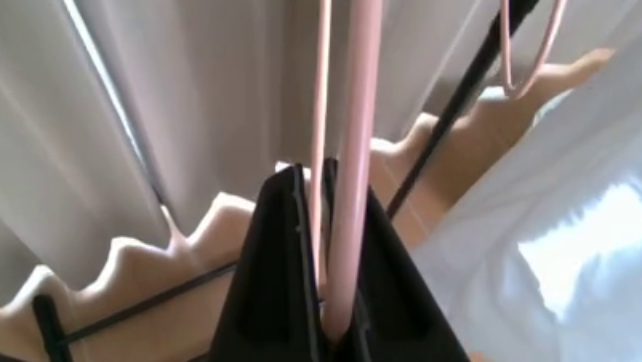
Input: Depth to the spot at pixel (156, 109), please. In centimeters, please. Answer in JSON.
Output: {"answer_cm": 72}
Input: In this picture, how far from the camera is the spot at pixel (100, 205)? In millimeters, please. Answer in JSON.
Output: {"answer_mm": 984}
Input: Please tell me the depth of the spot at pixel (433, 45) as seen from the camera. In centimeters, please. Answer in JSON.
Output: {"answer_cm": 104}
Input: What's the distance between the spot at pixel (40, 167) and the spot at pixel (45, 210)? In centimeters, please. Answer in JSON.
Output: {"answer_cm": 10}
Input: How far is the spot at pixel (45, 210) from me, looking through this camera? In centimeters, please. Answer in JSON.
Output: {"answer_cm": 84}
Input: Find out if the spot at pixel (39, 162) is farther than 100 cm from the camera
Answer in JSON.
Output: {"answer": false}
